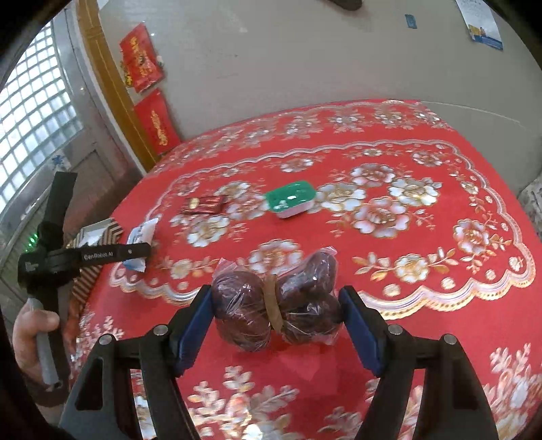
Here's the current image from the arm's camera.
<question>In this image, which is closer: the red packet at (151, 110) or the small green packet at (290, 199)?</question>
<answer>the small green packet</answer>
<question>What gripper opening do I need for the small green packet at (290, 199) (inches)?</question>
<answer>2.1 in</answer>
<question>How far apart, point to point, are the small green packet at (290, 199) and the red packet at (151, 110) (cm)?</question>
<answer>77.2 cm</answer>
